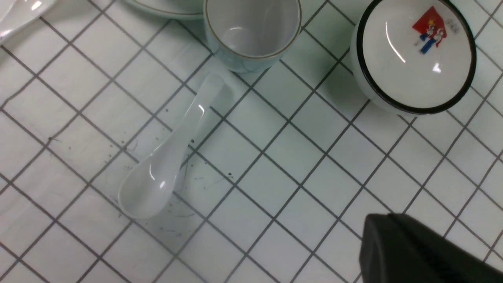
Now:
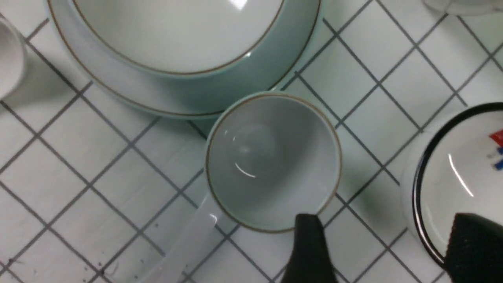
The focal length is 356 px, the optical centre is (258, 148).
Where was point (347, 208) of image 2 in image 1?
[315, 93]
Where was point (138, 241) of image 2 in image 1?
[152, 123]
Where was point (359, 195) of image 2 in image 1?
[323, 82]
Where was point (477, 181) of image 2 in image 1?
[410, 61]
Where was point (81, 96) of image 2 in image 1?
[103, 13]
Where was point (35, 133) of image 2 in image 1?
[68, 42]
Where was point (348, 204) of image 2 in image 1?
[315, 90]
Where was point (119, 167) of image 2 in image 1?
[135, 65]
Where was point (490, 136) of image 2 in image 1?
[413, 26]
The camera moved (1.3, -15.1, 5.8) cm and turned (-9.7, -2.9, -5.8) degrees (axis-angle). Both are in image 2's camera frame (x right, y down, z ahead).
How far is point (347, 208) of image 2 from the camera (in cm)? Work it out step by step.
Same point in image 1: (315, 93)
Lens distortion: small
Without the rotation = (315, 93) rotated by (9.7, 2.9, 5.8) degrees = (345, 36)
Disparity in y = 36 − 208 = -172 px
Pixels from centre = 36 − 148 = -112 px
Depth = (focal length × move down − pixels from centre × move ahead) ÷ disparity = (356 × (-15.1) − (-112) × 5.8) ÷ (-172) = (-5375.6 − (-649.6)) ÷ (-172) = -4726 ÷ (-172) = 27.5 cm
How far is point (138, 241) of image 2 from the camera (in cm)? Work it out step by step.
Same point in image 1: (152, 123)
Lens distortion: small
Without the rotation = (152, 123) rotated by (9.7, 2.9, 5.8) degrees = (175, 52)
Disparity in y = 52 − 241 = -189 px
Pixels from centre = 52 − 148 = -96 px
Depth = (focal length × move down − pixels from centre × move ahead) ÷ disparity = (356 × (-15.1) − (-96) × 5.8) ÷ (-189) = (-5375.6 − (-556.8)) ÷ (-189) = -4818.8 ÷ (-189) = 25.5 cm
